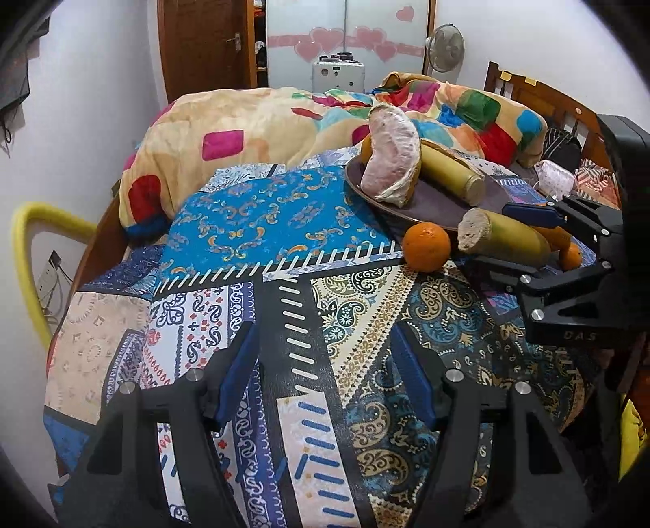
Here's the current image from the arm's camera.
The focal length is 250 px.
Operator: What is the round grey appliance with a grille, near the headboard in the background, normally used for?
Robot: Blowing air to cool people
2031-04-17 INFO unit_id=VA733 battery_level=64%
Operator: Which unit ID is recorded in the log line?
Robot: VA733
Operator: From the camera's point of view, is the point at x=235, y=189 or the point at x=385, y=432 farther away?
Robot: point at x=235, y=189
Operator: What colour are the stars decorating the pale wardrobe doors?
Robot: The wardrobe doors are decorated with pink hearts, not stars.
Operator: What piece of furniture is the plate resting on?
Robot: A bed
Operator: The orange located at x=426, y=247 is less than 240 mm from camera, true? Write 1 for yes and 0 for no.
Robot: 1
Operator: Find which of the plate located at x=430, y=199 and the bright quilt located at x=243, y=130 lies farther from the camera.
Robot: bright quilt
